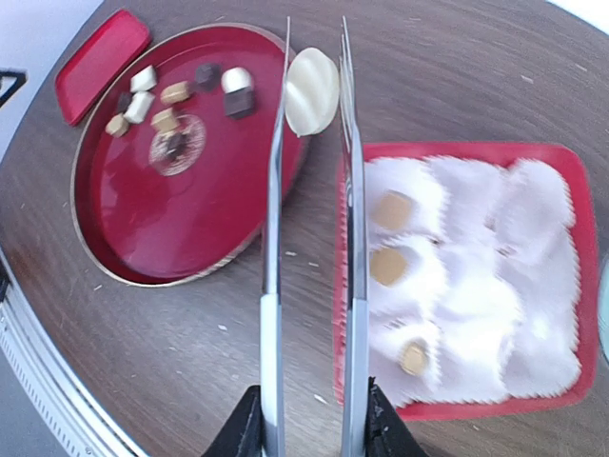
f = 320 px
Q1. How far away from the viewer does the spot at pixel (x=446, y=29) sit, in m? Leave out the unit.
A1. 0.282

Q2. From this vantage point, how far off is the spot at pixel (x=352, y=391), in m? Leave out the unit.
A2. 0.071

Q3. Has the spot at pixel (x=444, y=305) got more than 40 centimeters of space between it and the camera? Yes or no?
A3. no

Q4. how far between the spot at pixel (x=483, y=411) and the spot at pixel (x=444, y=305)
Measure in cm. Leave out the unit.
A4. 8.2

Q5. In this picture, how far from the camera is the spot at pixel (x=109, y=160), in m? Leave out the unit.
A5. 0.340

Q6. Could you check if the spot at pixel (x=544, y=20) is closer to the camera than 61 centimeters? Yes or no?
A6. yes

